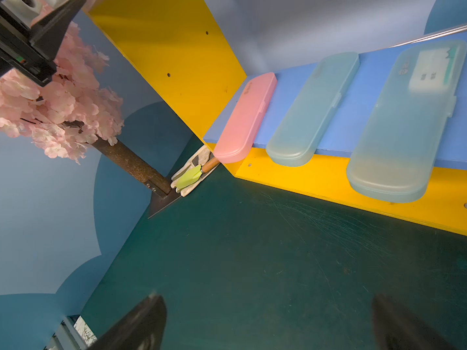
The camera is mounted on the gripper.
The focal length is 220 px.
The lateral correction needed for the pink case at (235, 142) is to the left.
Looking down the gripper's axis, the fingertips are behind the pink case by 12.3 inches.
